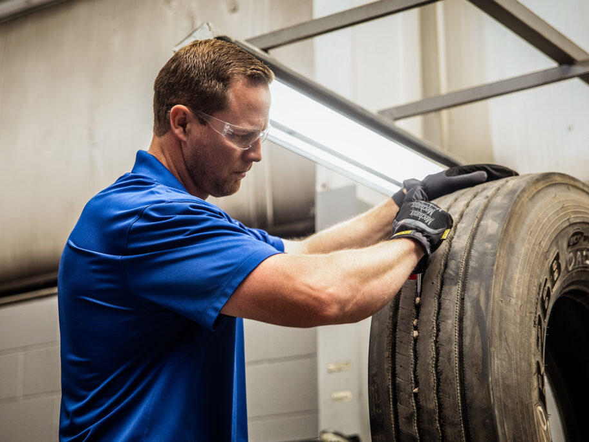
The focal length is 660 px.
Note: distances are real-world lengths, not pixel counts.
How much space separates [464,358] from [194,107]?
808mm

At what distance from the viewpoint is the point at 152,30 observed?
4.09 meters

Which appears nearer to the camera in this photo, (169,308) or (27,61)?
(169,308)

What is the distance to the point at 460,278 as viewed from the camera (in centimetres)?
137

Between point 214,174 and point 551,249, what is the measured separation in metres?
0.81

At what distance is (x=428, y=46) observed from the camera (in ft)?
10.9

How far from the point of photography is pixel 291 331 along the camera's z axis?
10.5ft

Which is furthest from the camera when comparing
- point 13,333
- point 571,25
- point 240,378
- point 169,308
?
point 13,333

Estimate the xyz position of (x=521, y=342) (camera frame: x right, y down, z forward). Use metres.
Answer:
(0.46, 0.25, 1.35)

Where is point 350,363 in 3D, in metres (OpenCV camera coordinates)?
(0.23, 0.58, 2.70)

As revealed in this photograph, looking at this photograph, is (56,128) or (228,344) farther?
(56,128)

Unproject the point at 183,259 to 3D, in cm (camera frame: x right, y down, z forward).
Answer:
(-20, 7, 121)

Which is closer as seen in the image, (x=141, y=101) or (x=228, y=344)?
(x=228, y=344)

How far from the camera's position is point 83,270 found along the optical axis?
1.33 metres

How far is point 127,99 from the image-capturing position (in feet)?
13.2

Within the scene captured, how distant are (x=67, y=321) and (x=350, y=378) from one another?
1541mm

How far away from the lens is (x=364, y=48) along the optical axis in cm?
311

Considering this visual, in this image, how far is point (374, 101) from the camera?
3001 millimetres

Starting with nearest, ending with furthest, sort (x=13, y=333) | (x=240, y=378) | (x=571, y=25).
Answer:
(x=240, y=378) < (x=571, y=25) < (x=13, y=333)

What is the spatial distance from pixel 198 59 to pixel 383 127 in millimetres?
631

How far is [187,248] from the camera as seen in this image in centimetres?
121

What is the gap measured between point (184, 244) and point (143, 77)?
3042 mm

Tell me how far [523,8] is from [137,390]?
5.03 ft
